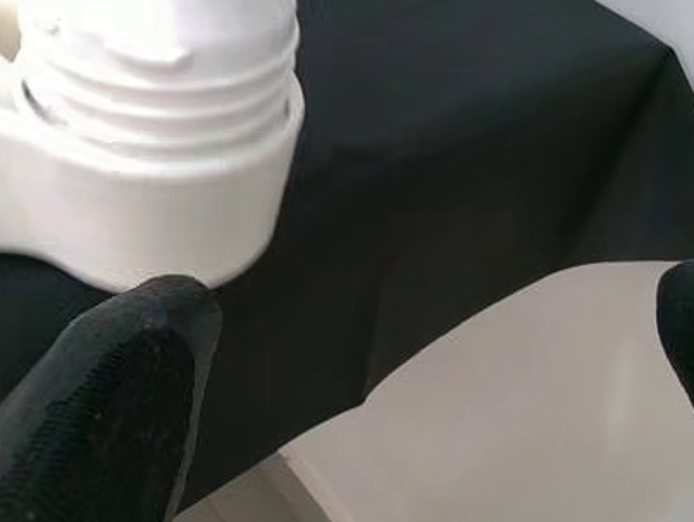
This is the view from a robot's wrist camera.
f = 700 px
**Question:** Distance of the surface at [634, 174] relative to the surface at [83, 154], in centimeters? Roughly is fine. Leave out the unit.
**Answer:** 28

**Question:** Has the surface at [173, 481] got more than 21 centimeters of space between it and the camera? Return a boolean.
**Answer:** false

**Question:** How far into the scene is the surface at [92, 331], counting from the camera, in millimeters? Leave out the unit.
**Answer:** 80

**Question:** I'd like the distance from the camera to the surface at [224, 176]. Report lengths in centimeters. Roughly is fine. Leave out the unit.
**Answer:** 17

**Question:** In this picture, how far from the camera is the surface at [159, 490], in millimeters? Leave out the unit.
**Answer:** 83

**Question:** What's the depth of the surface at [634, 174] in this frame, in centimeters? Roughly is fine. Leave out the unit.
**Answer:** 35

